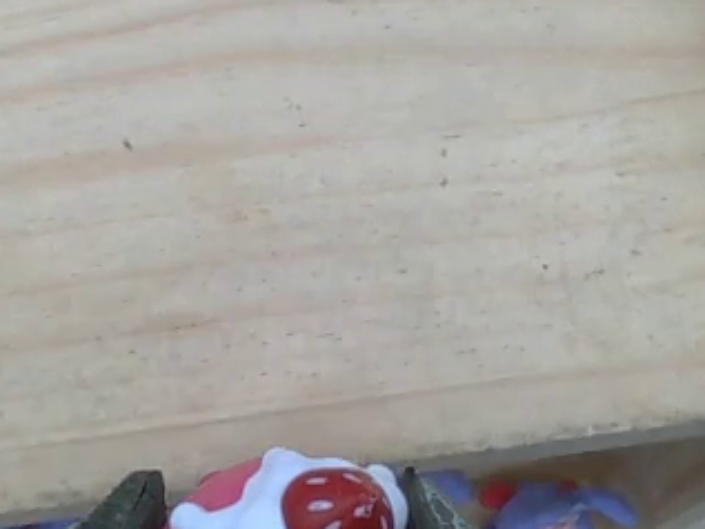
The depth of point 579,510 is 31.1 centimeters.
The distance between the camera and point 643,85 comes out to 21.5 centimeters.
Of point 628,87 and point 27,423, the one farther from the camera is point 628,87.
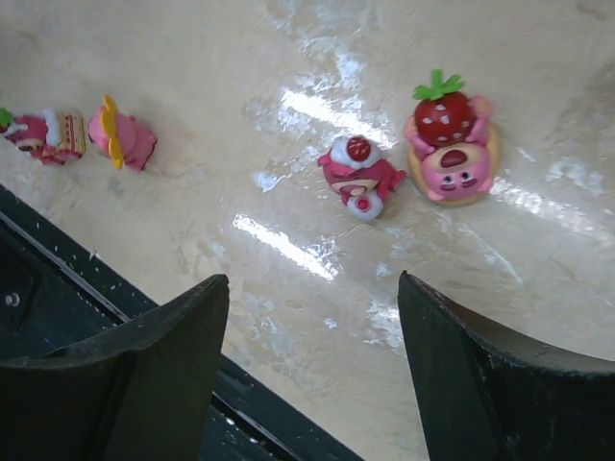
The depth of point 301,59 is 27.9 centimeters.
The distance between the camera and point 36,336 comes out to 38.1 centimeters.
Of point 116,380 and point 405,355, the one farther from the camera is point 405,355.
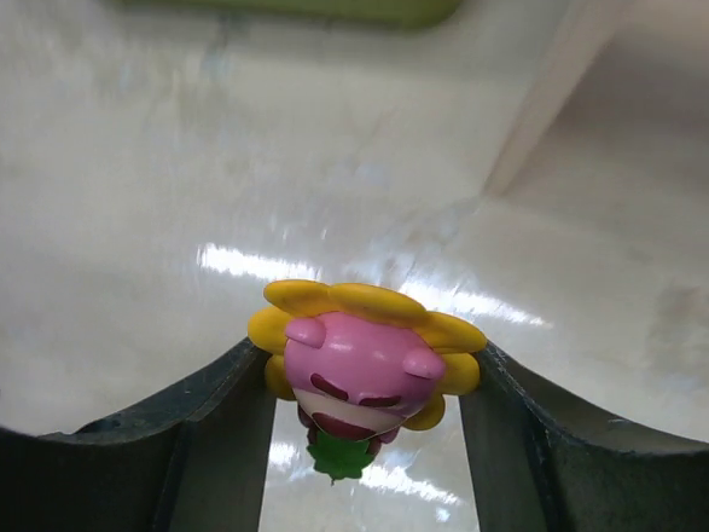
The depth of point 559,374 is 33.2 centimeters.
The distance between the camera and point 1,373 comes out to 37.6 centimeters.
Of point 295,217 and point 253,412, the one farther from the camera is point 295,217.
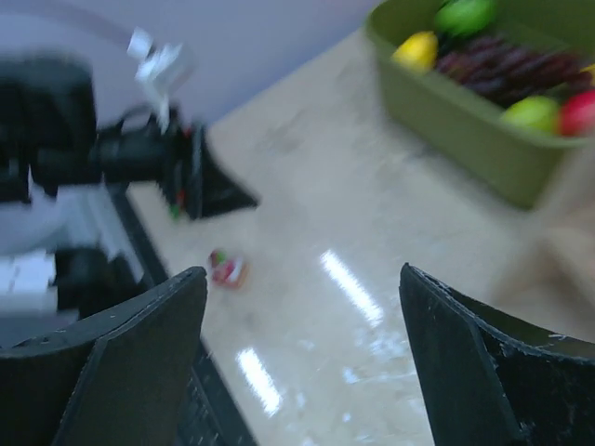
The depth of point 572,320 is 43.6 centimeters.
The distance between the camera and point 57,308 comes out to 44.9 centimeters.
Of point 15,132 and point 337,129, the one farther from the camera is point 337,129.
